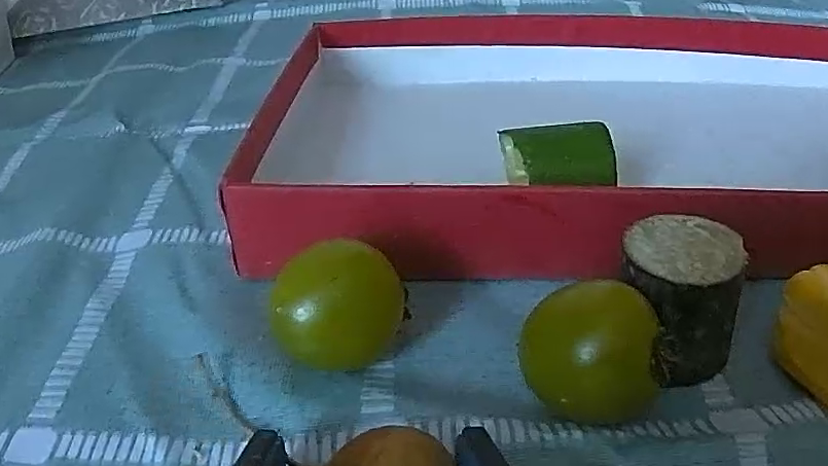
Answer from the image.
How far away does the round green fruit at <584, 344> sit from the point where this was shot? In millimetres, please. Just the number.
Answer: 167
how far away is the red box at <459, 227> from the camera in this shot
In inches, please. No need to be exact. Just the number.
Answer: 9
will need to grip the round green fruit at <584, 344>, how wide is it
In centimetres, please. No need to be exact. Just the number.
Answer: 3
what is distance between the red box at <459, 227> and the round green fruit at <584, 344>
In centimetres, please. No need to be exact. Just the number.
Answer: 7
